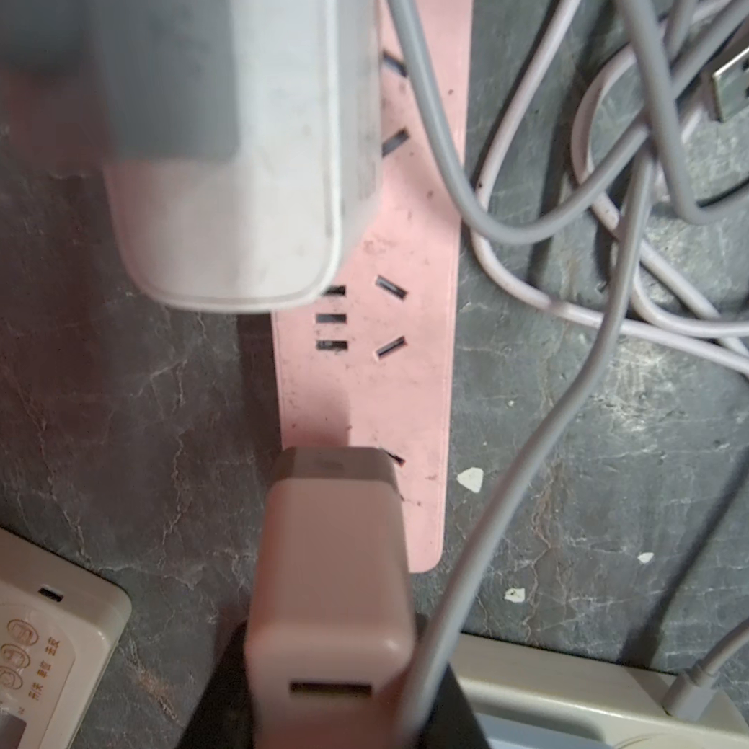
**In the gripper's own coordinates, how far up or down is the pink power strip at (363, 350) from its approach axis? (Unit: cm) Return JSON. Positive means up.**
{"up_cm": 3.8}

